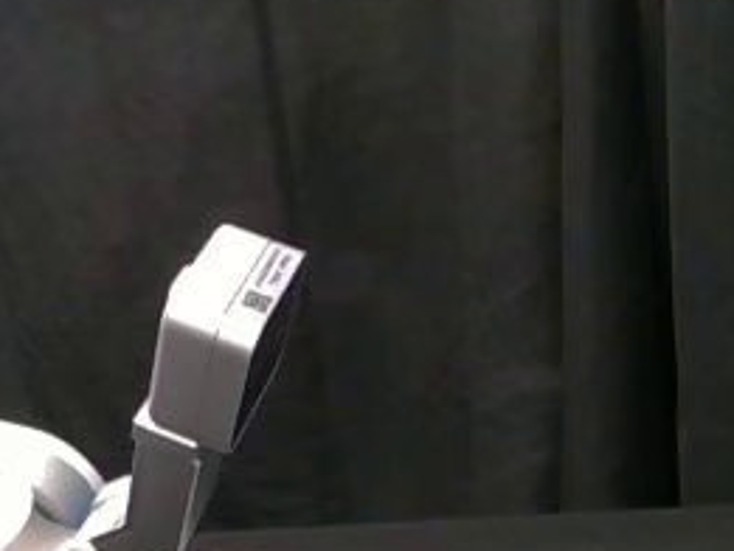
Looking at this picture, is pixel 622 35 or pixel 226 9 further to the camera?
pixel 226 9

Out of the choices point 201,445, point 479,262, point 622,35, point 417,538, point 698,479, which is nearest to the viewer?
point 201,445

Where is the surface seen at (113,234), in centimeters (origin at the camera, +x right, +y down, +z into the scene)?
(-28.7, -4.6, 123.4)

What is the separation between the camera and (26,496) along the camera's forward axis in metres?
0.354

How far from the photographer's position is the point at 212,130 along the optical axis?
3.897 feet

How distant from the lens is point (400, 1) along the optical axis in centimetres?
112.8

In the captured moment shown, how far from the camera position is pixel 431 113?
1141mm

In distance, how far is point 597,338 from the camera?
98.8 centimetres

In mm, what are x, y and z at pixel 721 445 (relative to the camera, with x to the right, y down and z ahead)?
(252, 125, 845)

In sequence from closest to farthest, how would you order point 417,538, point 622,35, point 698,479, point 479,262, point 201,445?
point 201,445, point 417,538, point 698,479, point 622,35, point 479,262

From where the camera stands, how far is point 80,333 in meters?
1.268

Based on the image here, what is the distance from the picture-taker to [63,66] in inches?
47.20

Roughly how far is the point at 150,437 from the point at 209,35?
94.5 centimetres

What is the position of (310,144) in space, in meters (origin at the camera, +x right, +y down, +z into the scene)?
(-0.062, -0.136, 1.174)

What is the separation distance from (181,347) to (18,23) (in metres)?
1.045

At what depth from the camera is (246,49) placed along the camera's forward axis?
45.75 inches

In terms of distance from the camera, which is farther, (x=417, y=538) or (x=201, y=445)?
(x=417, y=538)

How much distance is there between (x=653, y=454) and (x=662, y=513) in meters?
0.300

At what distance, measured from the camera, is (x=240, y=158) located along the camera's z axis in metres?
1.191

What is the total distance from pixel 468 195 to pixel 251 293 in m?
0.878

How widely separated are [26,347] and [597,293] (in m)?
0.674

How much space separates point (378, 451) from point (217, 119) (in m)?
0.404
